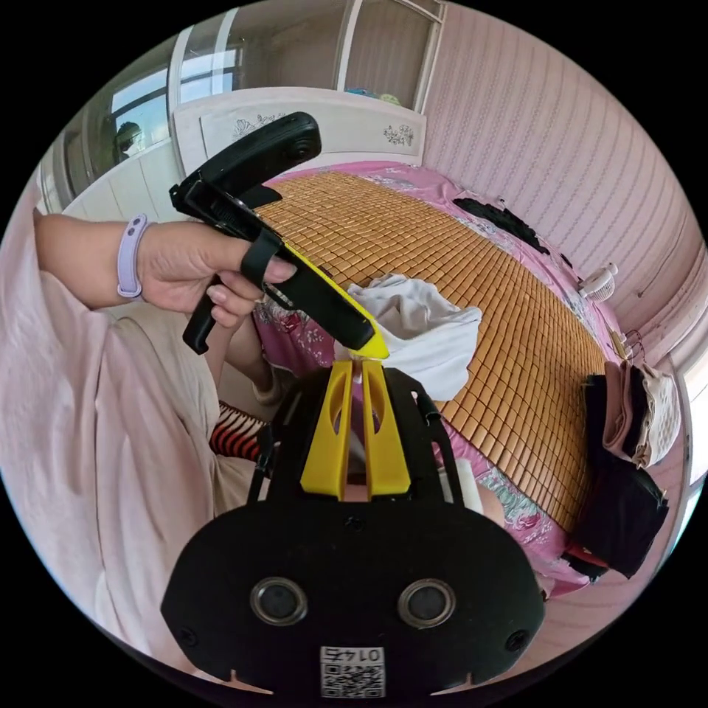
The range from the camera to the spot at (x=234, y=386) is 97.7 cm.
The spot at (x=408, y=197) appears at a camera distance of 92.3 cm.
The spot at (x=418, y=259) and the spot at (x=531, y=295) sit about 53.5 cm from each other.
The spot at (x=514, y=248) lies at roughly 85.4 cm from the camera.
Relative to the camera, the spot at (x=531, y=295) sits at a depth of 64.1 cm.
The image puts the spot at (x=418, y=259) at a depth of 60.2 cm.
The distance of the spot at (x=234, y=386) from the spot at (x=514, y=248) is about 172.9 cm.
